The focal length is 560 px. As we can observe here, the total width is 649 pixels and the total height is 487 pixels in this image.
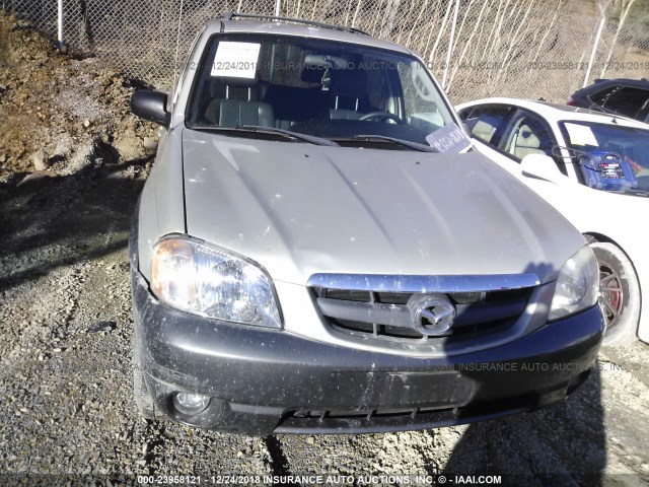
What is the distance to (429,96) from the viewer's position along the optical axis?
3781mm

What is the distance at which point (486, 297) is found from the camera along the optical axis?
2.18 metres

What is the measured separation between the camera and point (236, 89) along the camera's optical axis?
10.9ft

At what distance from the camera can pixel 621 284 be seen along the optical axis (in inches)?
148

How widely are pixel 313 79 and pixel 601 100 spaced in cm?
542

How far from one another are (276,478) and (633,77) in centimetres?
1559

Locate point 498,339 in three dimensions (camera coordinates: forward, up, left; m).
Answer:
(2.19, -0.37, -0.67)

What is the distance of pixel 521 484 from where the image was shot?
251cm

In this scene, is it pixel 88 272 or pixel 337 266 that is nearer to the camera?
pixel 337 266

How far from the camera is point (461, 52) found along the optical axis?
1101 centimetres

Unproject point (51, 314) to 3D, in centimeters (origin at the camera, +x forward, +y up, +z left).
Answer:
(335, -42, 162)

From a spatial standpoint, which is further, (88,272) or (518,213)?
(88,272)

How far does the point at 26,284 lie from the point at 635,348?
13.5ft

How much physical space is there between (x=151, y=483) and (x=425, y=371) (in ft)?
3.91

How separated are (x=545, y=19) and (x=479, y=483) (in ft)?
38.3

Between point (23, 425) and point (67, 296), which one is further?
point (67, 296)

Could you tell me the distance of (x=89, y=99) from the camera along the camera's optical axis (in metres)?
7.14

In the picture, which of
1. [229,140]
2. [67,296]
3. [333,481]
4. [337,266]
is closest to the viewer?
[337,266]

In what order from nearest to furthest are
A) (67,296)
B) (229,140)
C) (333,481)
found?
(333,481) → (229,140) → (67,296)

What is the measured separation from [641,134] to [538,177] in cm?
119

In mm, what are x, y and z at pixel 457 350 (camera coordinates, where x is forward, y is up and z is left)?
(2121, -402, -501)

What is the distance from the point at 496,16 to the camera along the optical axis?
11.3 meters

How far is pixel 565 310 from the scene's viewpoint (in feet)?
7.78
